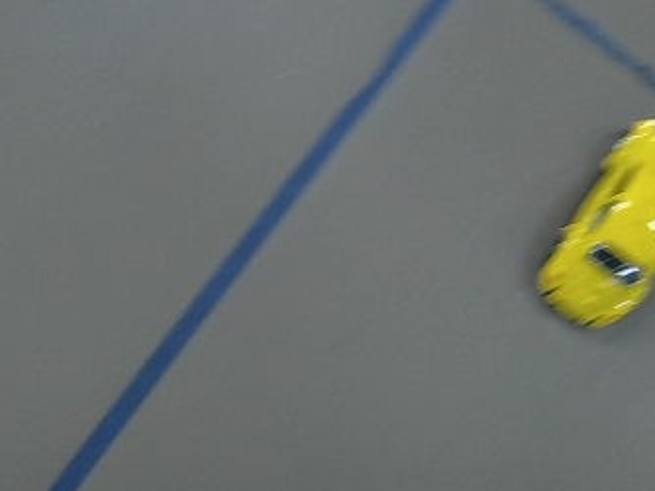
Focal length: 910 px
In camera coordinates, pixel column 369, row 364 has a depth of 0.43 m.
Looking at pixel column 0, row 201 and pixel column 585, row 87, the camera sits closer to pixel column 0, row 201.
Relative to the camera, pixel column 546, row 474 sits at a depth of 0.43 m.
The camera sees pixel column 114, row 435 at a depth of 0.39 m.
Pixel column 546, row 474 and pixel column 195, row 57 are 0.26 m apart.
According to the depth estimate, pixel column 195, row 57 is 0.45 m from the camera.
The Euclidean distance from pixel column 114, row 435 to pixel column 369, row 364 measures 0.12 m.
